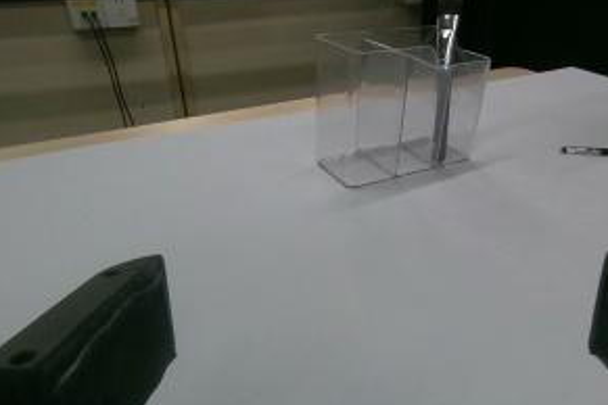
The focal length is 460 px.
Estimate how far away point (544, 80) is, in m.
0.610
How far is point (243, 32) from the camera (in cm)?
149.0
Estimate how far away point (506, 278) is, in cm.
26.5
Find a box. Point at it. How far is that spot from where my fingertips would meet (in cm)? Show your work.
Where the fingertips would meet: at (375, 272), depth ~ 11.4 cm
Box: at (395, 117), depth ~ 33.0 cm
Forward = object depth - fingertip depth = 33.0 - 11.4 = 21.6 cm
Right of the fingertips ~ 3.3 cm
Down from the fingertips ~ -9.8 cm
Distance = sqrt(forward**2 + right**2 + down**2) = sqrt(21.6**2 + 3.3**2 + (-9.8)**2) = 23.9 cm
